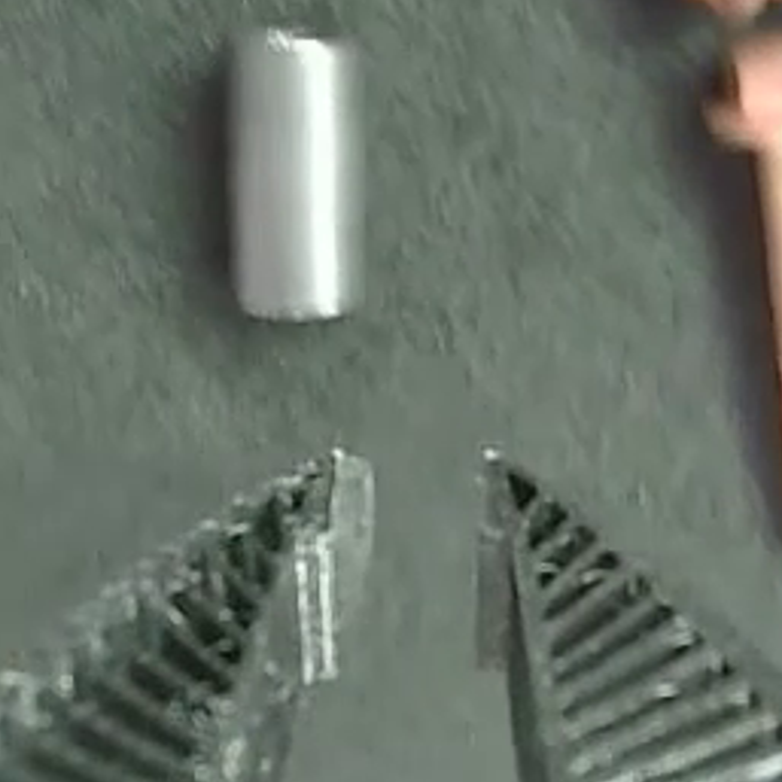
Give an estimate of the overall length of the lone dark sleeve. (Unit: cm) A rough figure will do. 4 cm
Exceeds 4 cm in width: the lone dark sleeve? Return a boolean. false
